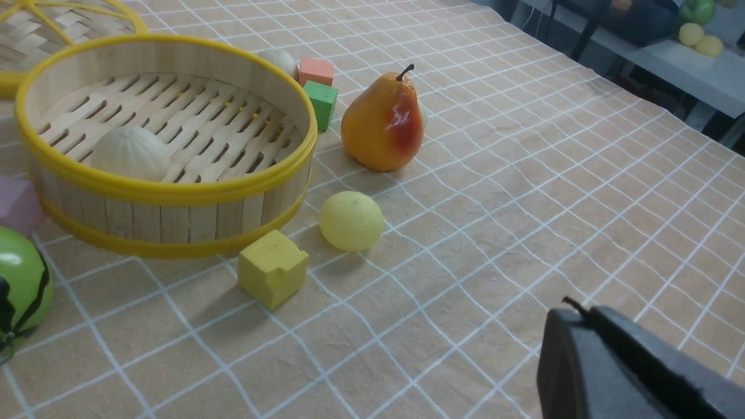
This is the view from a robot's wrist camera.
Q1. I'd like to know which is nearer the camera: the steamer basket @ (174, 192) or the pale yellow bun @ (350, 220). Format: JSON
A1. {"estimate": "steamer basket"}

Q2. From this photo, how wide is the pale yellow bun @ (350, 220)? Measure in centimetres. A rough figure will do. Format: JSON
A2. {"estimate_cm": 6}

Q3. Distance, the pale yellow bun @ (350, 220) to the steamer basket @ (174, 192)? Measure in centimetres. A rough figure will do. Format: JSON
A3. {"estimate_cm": 14}

